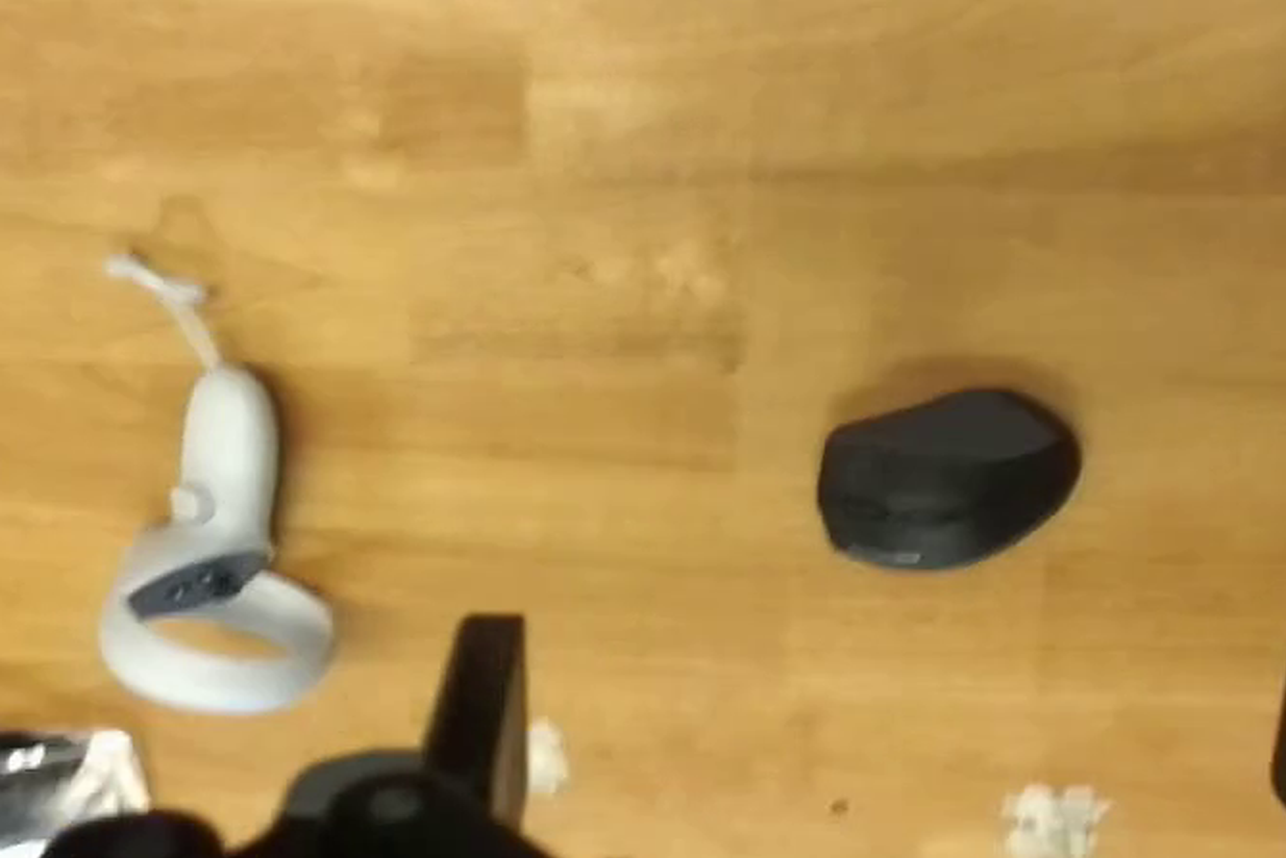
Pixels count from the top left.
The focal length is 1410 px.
> Tell me how far into the scene the white controller near (227, 481) sits, measured from the camera.
[A] 0.34 m [B] 0.58 m
[B] 0.58 m
> How wide is the mouse near (948, 478) where the fingers would close on it?
[A] 0.07 m [B] 0.04 m
[A] 0.07 m
> Determine the length of the mouse near (948, 478).
[A] 0.11 m [B] 0.05 m
[A] 0.11 m
> Give me the range from the camera to the mouse near (948, 478).
[A] 0.55 m [B] 1.19 m
[A] 0.55 m
